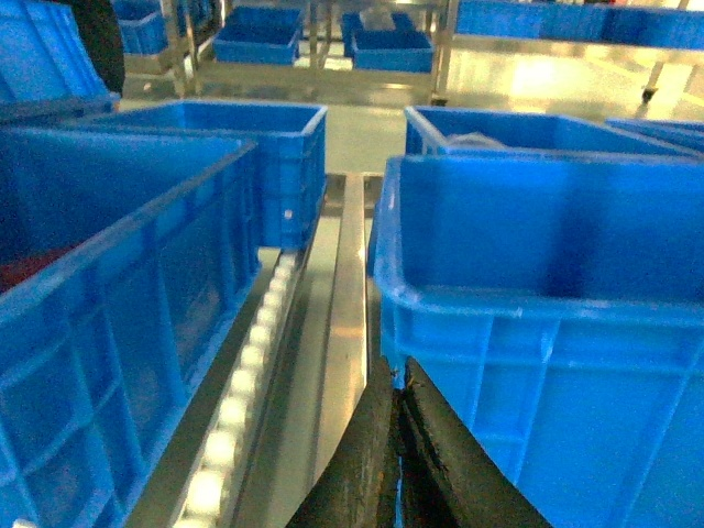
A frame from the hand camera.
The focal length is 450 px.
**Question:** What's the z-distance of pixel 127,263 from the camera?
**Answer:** The camera is 25.4 cm from pixel 127,263.

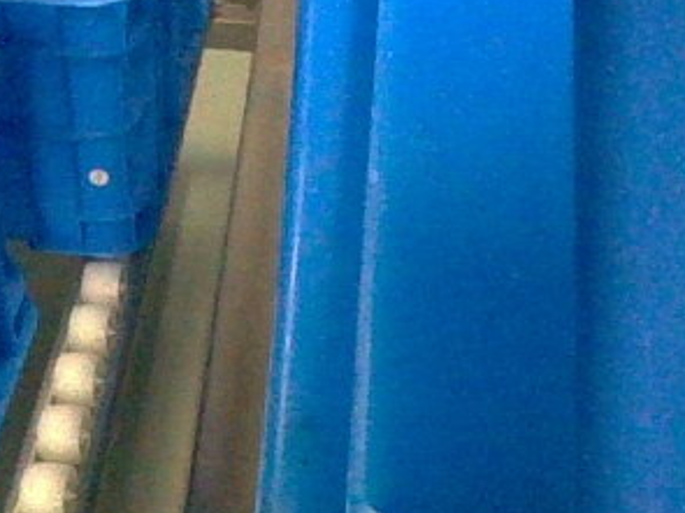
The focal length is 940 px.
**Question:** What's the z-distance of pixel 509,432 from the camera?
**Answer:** The camera is 6.7 cm from pixel 509,432.

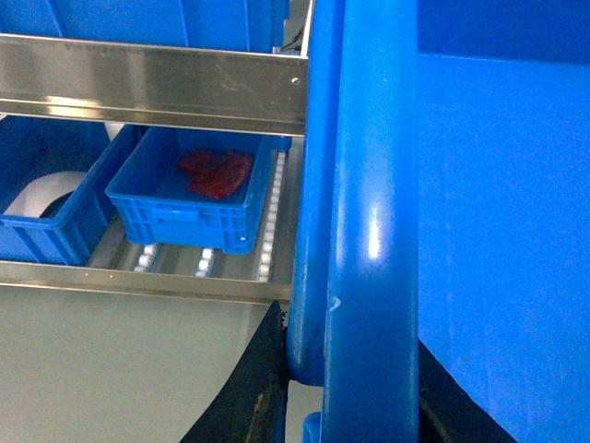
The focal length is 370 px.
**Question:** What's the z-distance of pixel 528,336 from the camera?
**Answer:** The camera is 21.4 cm from pixel 528,336.

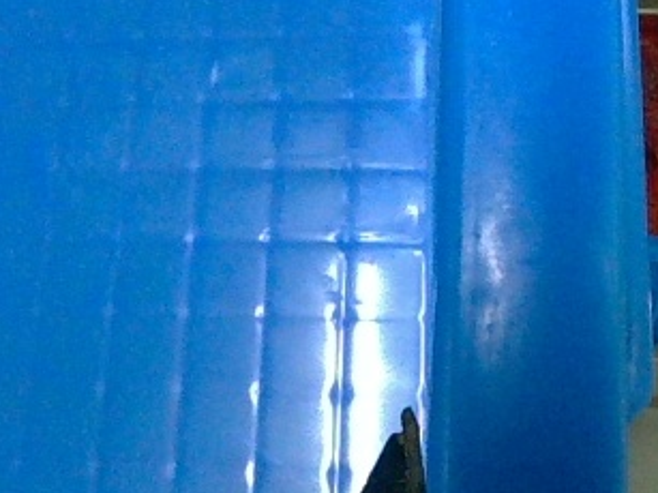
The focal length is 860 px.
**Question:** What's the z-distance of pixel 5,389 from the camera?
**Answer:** The camera is 23.7 cm from pixel 5,389.

